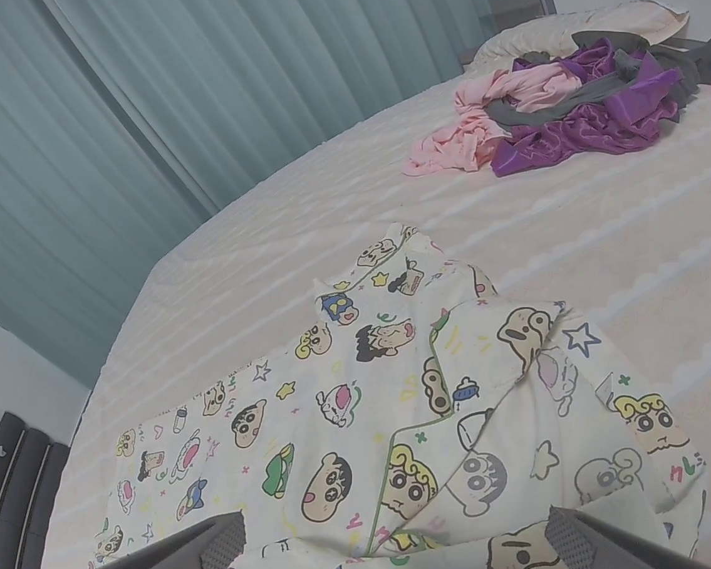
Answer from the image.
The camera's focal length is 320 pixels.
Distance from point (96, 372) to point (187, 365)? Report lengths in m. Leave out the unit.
2.2
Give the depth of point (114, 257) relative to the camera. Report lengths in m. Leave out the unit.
1.6
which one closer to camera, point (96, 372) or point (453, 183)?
point (453, 183)
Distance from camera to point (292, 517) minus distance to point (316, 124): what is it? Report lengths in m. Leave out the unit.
-1.3
